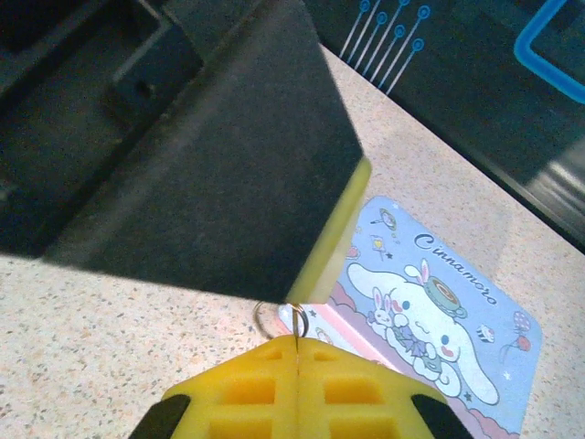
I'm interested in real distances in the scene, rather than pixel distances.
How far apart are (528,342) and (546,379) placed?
0.417ft

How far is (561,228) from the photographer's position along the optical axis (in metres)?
0.533

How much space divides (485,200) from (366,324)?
1.220 feet

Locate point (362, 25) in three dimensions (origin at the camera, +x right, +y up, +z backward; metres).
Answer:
(0.116, 0.334, -0.599)

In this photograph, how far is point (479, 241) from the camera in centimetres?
45.0

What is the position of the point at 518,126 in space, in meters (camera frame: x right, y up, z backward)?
(0.326, 0.140, -0.514)

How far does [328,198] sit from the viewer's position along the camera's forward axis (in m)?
0.073

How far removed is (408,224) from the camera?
1.001ft

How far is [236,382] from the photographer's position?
72mm

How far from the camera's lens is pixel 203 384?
0.068 m

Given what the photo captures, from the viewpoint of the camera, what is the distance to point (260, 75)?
60 mm

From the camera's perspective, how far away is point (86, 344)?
9.52 inches

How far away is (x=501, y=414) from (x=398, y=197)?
270 mm

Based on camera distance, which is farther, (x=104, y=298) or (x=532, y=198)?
(x=532, y=198)

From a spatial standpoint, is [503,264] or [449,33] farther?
[449,33]

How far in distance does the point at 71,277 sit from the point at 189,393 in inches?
9.75

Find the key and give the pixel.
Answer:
(295,320)

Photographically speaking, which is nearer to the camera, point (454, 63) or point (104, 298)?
point (104, 298)
